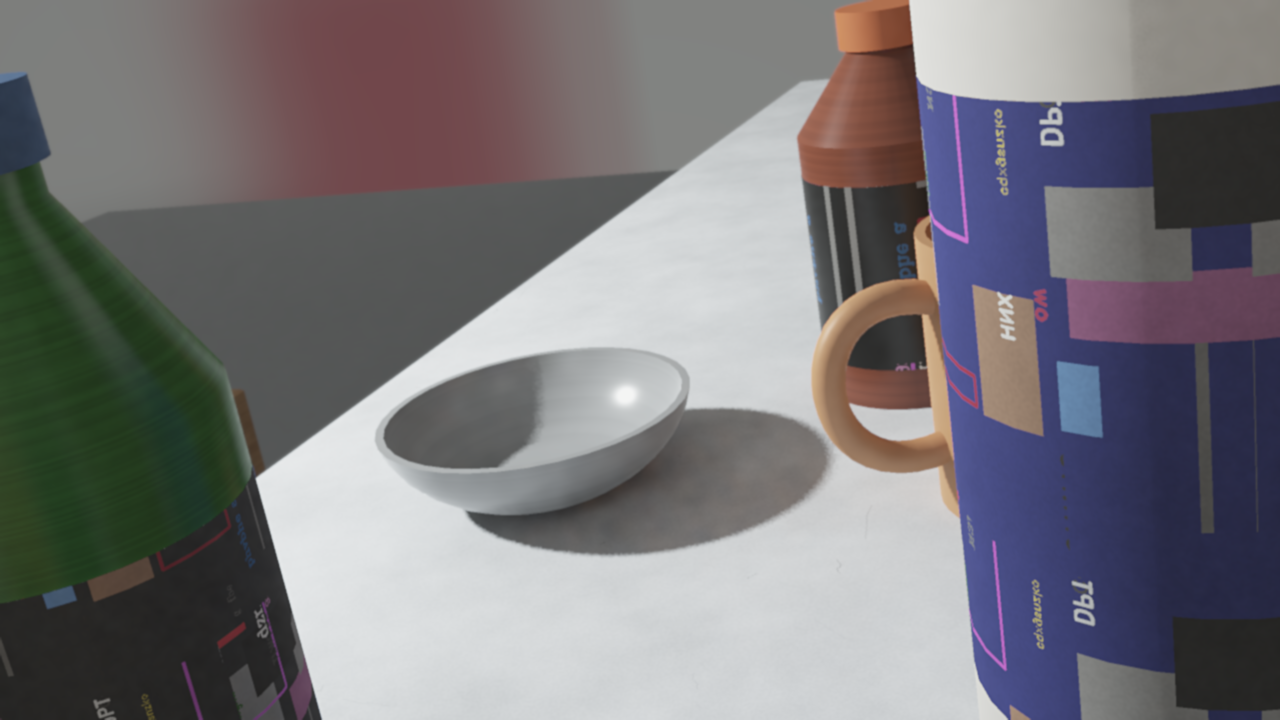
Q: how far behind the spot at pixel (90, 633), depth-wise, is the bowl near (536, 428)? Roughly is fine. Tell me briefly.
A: Looks like 12 inches.
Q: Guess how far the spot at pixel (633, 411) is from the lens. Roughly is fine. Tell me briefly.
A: 20 inches.
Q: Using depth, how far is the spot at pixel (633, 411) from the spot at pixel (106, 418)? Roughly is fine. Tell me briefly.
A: Around 12 inches, point to point.
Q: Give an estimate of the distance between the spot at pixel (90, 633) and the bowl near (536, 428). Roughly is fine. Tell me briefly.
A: 12 inches
